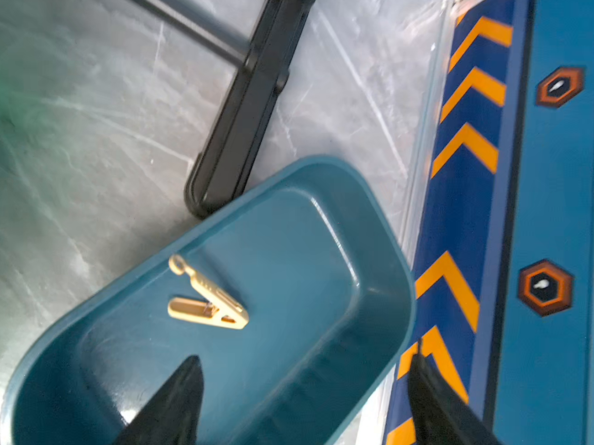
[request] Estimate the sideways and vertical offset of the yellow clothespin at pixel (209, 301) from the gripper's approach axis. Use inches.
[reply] Left 3.0 inches and down 3.4 inches.
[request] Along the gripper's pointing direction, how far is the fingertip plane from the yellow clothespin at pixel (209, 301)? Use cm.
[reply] About 11.5 centimetres.
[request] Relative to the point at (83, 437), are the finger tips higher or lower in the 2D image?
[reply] Higher.
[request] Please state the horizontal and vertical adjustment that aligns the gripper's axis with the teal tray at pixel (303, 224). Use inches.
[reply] Left 0.2 inches and down 2.4 inches.
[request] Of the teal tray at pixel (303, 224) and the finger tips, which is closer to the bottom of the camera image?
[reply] The finger tips.
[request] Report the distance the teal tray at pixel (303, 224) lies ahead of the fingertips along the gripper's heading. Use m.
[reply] About 0.180 metres.
